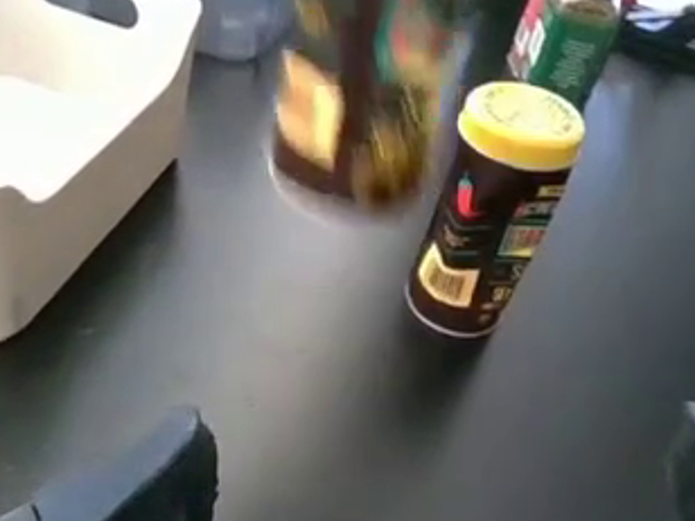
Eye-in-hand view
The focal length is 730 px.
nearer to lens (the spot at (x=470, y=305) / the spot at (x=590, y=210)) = spot at (x=470, y=305)
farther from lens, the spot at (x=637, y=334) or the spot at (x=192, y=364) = spot at (x=637, y=334)
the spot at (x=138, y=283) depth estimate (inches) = 13.1
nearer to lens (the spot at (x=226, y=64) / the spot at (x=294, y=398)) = spot at (x=294, y=398)
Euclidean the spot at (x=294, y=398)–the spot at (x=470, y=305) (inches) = 3.6
